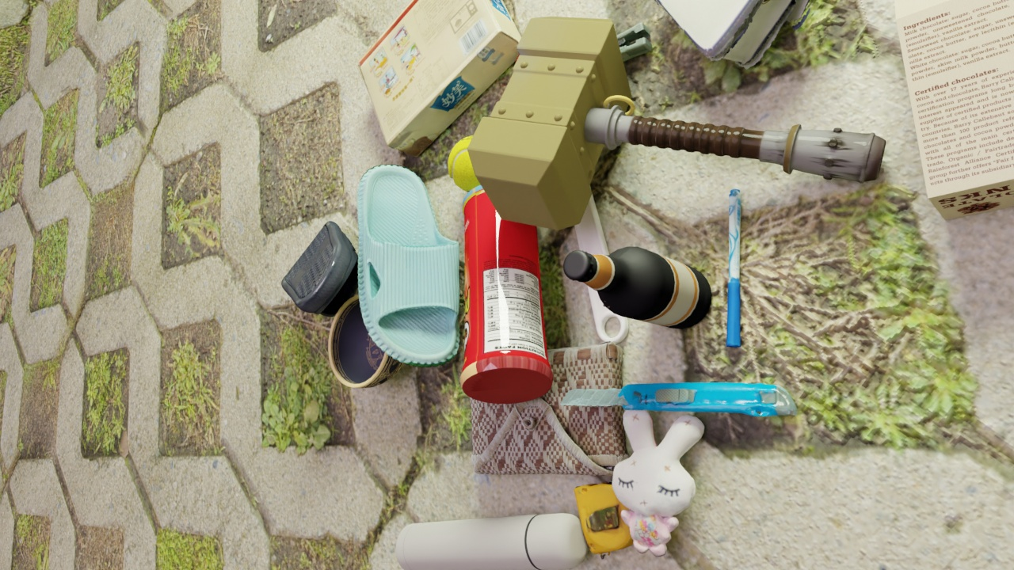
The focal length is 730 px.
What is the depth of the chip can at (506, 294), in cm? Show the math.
Edges: (481, 188), (481, 402)
Real size across the line of sight ≈ 21.5 cm
Size in the image = 402 - 188 = 214 px
Distance = focal length · real size / size in the image = 730 · 21.5 / 214 = 73.3 cm
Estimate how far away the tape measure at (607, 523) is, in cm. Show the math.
Edges: (592, 484), (611, 552)
Real size across the line of sight ≈ 6.5 cm
Size in the image = √((611 - 592)² + (552 - 484)²) = 71 px
Distance = focal length · real size / size in the image = 730 · 6.5 / 71 = 66.8 cm
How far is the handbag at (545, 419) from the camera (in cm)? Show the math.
Edges: (471, 410), (622, 410)
Real size across the line of sight ≈ 15.2 cm
Size in the image = 622 - 471 = 151 px
Distance = focal length · real size / size in the image = 730 · 15.2 / 151 = 73.5 cm
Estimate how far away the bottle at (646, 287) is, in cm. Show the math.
Edges: (563, 265), (711, 301)
Real size across the line of sight ≈ 12.7 cm
Size in the image = √((711 - 563)² + (301 - 265)²) = 152 px
Distance = focal length · real size / size in the image = 730 · 12.7 / 152 = 61.0 cm
